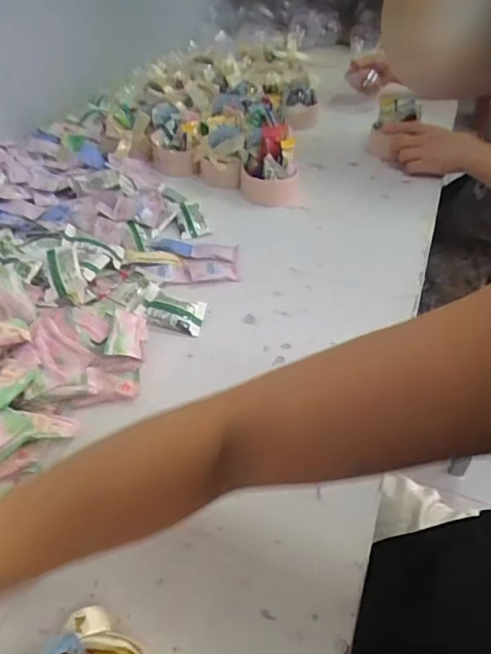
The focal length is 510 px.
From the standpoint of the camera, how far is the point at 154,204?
70.8 cm

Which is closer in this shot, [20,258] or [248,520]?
[248,520]

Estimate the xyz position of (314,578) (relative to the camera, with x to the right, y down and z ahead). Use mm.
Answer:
(50, 184, 377)

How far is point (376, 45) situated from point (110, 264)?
101.0 cm

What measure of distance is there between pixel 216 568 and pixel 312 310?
31.6 centimetres

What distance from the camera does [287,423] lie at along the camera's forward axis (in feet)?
1.012

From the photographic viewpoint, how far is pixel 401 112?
873 millimetres

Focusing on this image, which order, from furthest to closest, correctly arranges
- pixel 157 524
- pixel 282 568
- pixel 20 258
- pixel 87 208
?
pixel 87 208 → pixel 20 258 → pixel 282 568 → pixel 157 524

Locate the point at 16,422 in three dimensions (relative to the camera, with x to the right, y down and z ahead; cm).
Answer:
(-18.6, 7.8, 41.6)

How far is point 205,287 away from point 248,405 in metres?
0.326

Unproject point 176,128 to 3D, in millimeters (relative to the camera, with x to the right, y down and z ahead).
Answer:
(-111, -316, 819)

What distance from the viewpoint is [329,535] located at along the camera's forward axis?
0.399 m

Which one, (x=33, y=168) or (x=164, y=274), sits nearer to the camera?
(x=164, y=274)

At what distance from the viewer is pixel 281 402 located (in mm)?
310

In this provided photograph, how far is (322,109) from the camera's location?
98.4 centimetres

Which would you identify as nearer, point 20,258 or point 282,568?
point 282,568

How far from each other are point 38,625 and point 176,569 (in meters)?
0.097

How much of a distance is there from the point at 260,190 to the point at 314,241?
0.401 ft

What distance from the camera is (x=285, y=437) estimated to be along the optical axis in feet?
1.014

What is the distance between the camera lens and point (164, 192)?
74.8cm

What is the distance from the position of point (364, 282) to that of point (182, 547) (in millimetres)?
395

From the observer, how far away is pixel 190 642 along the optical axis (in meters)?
0.344

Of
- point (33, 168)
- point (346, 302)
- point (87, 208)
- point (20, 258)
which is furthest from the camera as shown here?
point (33, 168)
